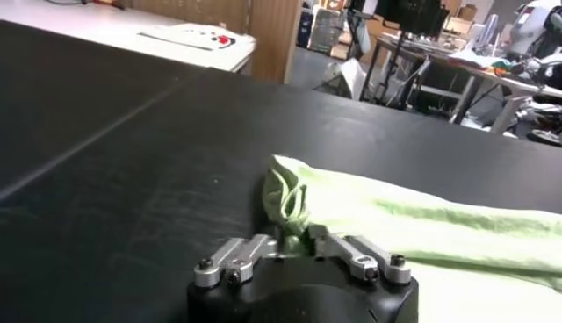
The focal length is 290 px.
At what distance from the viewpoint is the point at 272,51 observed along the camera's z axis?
1.053 metres

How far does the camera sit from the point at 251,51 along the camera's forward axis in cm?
92.3

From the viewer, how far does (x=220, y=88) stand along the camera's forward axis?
0.494 metres

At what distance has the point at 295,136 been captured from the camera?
1.273ft

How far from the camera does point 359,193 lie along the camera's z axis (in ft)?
0.908

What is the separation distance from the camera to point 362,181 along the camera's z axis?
282 mm

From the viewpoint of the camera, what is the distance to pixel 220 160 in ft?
0.991

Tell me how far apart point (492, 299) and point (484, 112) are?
12.040ft

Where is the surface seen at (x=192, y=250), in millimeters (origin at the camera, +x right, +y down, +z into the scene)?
(-61, 60, 197)

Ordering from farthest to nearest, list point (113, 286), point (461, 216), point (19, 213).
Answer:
point (461, 216)
point (19, 213)
point (113, 286)

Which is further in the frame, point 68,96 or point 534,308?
point 68,96

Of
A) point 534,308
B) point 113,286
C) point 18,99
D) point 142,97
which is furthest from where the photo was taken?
point 142,97

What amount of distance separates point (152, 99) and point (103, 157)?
15.9cm

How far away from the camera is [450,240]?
0.256 meters

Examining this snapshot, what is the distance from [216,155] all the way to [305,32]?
6.578 meters

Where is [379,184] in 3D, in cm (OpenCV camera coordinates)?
(9.6, 2.2, 28.0)

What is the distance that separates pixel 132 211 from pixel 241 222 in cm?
8.2

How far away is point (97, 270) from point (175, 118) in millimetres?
226

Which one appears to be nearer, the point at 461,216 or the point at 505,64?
the point at 461,216

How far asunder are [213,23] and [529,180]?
4.119 feet

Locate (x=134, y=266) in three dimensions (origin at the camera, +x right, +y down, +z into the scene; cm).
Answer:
(-9.1, 6.4, 17.7)

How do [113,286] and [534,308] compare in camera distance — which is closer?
[113,286]

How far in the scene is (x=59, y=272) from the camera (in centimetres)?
16.5
